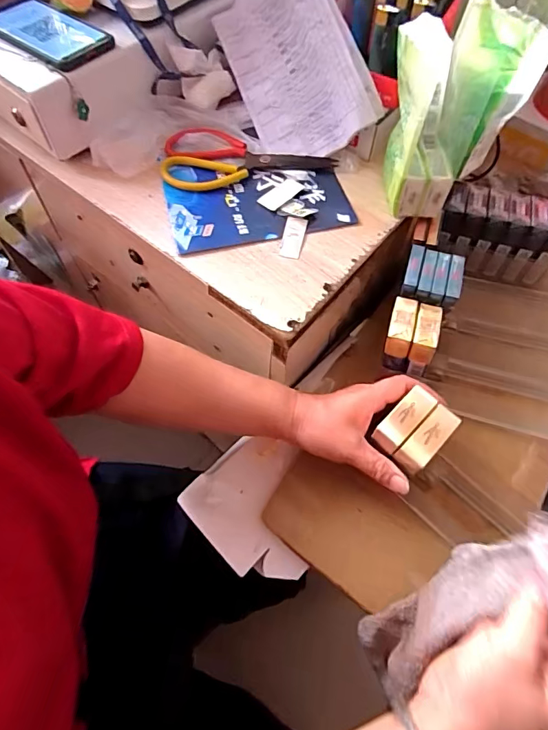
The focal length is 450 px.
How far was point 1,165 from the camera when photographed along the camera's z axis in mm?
910

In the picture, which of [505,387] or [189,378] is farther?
[505,387]

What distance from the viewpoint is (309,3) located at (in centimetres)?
44.1

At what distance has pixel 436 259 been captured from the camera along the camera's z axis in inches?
18.14

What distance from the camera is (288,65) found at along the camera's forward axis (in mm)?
497

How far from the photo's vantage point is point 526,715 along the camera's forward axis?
0.839 ft

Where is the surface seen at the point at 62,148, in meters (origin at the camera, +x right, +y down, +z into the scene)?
(-0.242, -0.251, 0.487)

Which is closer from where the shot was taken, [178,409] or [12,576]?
[12,576]

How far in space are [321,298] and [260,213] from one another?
128 mm

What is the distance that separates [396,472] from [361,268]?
20.1cm

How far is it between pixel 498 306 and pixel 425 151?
0.209m

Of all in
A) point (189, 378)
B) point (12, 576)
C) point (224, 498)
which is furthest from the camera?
point (224, 498)

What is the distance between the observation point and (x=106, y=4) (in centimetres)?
48.9

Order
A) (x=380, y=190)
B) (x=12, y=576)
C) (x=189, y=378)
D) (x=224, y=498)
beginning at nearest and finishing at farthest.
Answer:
(x=12, y=576)
(x=189, y=378)
(x=224, y=498)
(x=380, y=190)

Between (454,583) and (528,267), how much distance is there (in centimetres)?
38.0

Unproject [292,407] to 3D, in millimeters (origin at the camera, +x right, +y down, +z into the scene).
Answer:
(17, 35, 425)

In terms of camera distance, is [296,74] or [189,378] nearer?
[189,378]

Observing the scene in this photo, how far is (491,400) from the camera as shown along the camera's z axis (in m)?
0.491

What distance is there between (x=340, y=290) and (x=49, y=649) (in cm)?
35.6

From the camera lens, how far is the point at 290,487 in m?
0.469

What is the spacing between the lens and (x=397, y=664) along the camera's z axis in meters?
0.403

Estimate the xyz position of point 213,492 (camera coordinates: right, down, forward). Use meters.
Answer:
(-0.060, 0.119, 0.452)

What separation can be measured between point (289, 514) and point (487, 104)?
45.3 cm
